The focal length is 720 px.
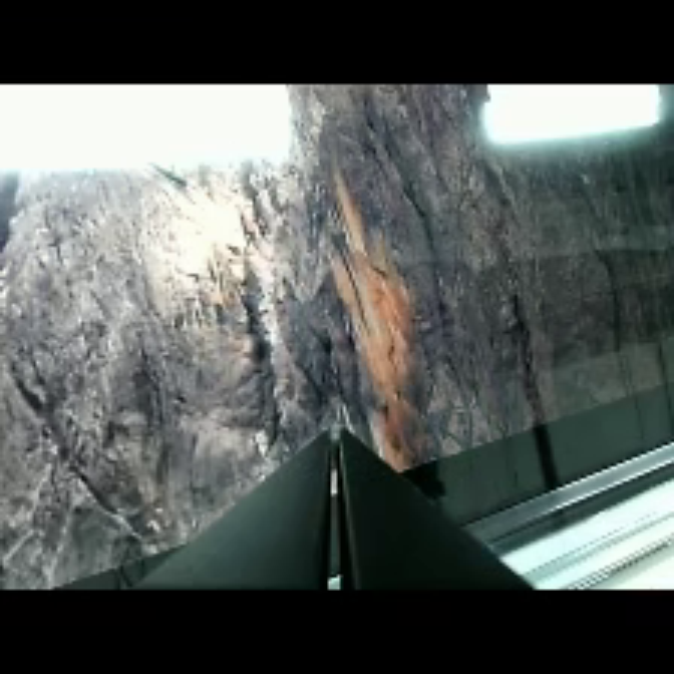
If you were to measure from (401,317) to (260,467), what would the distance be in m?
0.106

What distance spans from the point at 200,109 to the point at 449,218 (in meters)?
0.143

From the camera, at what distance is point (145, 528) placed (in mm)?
296

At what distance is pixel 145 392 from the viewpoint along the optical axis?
0.982ft

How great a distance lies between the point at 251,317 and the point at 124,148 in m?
0.089

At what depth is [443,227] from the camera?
382mm

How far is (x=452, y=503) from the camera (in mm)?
373

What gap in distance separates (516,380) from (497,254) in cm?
7.0

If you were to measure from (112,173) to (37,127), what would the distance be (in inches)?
1.30

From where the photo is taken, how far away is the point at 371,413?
349mm

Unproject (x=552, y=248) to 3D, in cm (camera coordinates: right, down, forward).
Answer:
(13.9, -5.7, 41.9)

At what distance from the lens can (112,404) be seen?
293 millimetres

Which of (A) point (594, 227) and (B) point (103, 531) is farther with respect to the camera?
(A) point (594, 227)

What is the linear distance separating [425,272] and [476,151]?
0.079 metres

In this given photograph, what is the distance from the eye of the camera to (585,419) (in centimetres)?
42.4

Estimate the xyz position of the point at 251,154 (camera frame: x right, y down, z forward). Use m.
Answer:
(-0.028, -0.088, 0.331)

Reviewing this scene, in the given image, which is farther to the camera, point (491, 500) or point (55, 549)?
point (491, 500)

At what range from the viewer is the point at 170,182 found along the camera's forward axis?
0.312 meters

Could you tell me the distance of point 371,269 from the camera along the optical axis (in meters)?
0.357

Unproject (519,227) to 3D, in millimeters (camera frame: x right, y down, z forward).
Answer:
(116, -68, 408)
